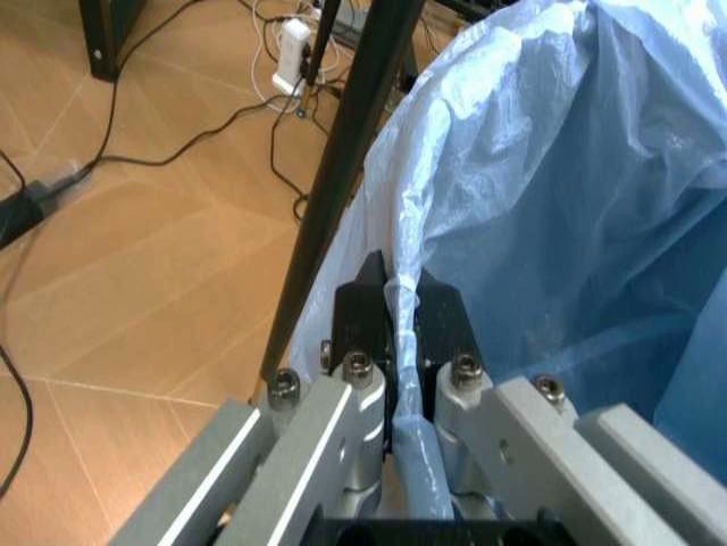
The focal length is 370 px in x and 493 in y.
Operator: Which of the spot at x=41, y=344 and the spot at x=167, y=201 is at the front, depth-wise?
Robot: the spot at x=41, y=344
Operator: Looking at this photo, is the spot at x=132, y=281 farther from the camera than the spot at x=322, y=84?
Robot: nope
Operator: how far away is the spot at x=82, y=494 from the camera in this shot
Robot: roughly 0.565 m
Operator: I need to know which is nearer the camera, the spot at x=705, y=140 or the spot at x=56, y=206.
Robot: the spot at x=705, y=140
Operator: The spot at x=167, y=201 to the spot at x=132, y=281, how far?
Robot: roughly 0.183 m
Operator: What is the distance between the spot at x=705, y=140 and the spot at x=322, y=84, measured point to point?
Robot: roughly 1.295 m
